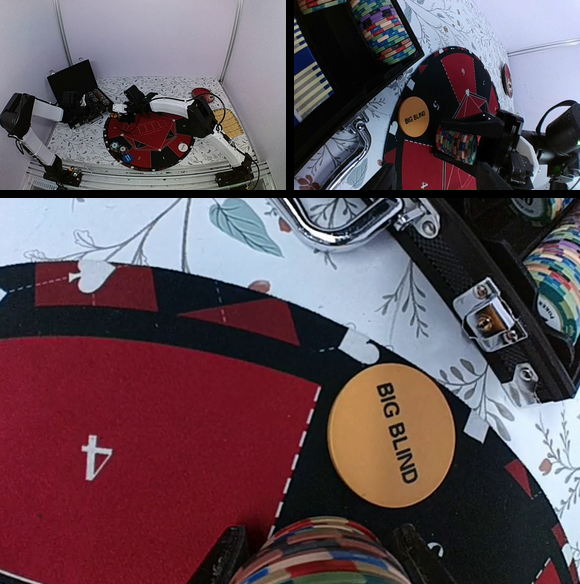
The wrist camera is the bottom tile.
Question: To get the tool pointing straight at the orange BIG BLIND disc near (391, 433), which way do I go and by how much? Reply in plain English.
Answer: In the wrist camera view, aligning the jaws with the orange BIG BLIND disc near (391, 433) takes a move of 2.4 centimetres to the right and 1.5 centimetres up.

Question: What is the remaining forward travel for the fingers to reach the orange BIG BLIND disc near (391, 433)? Reply in plain English.
Answer: Along where the gripper points, the separation between its tips and the orange BIG BLIND disc near (391, 433) is 3.1 centimetres.

